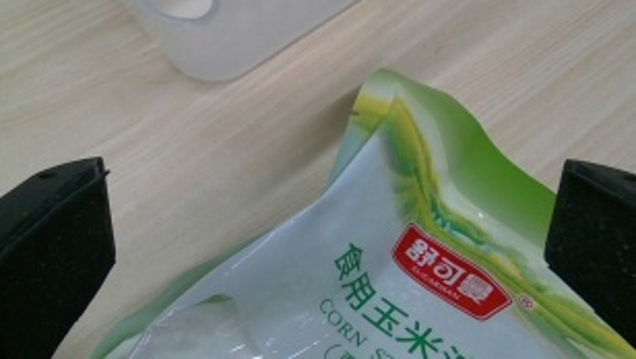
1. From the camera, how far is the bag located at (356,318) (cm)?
13.9
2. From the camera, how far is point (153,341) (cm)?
11.7
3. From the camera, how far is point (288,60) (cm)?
20.9
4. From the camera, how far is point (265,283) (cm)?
12.7
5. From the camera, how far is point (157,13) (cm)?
15.3
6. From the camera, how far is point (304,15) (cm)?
19.5
